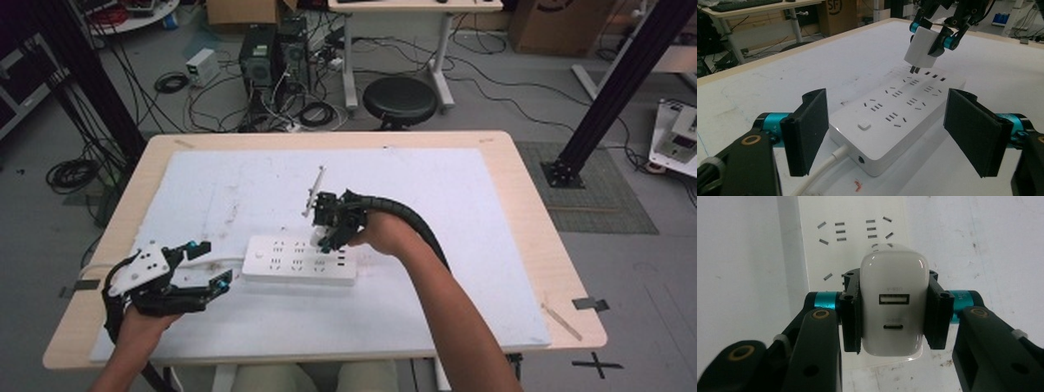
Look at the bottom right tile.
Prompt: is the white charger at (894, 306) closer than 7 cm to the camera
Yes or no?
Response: no

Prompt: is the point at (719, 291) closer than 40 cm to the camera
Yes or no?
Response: yes

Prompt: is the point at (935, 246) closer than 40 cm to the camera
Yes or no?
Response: yes

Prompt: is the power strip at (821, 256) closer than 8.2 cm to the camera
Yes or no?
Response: no

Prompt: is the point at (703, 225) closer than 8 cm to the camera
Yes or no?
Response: no

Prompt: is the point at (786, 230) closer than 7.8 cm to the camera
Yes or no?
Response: no

